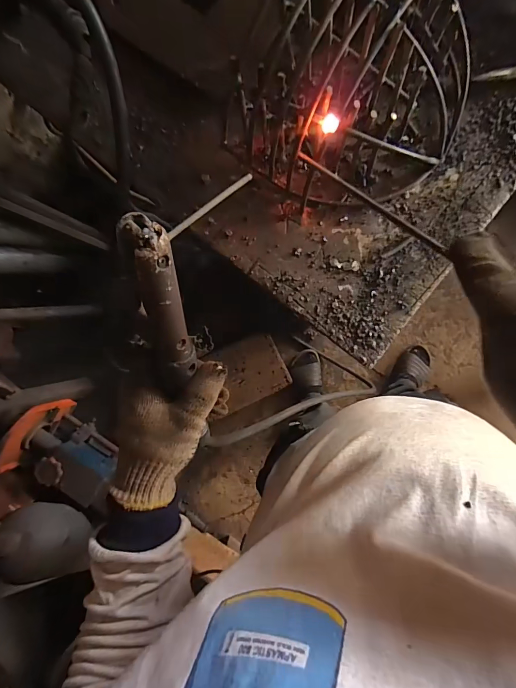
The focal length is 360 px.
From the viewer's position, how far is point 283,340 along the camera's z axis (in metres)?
1.226

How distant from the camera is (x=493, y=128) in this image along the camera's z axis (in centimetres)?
35.4

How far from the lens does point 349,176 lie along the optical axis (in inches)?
14.15

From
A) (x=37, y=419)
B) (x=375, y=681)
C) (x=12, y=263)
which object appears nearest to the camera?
(x=375, y=681)

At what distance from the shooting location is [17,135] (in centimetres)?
92.9

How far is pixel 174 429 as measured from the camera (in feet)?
0.977

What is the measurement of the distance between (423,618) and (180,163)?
1.349 ft

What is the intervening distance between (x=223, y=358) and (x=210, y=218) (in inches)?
30.94

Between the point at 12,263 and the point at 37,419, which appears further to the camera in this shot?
the point at 12,263

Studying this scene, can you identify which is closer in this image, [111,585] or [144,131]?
[111,585]

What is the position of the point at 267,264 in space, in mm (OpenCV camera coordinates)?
(10, -80, 365)

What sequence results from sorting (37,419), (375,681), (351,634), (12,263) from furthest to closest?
(12,263) → (37,419) → (351,634) → (375,681)

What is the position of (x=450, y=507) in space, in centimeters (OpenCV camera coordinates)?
(12.2, 10.4, 22.7)

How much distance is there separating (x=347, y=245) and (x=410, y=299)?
82 millimetres

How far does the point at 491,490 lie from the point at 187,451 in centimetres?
22.4

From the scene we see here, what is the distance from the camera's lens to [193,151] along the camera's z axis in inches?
14.78

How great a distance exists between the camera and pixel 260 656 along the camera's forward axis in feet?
0.542

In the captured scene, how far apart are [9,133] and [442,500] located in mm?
1190

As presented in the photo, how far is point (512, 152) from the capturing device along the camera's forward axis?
0.350m

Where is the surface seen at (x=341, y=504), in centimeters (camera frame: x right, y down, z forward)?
(5.6, 10.8, 24.1)

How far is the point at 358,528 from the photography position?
8.99 inches

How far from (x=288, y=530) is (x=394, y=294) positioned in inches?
9.43

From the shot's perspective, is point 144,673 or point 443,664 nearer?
point 443,664
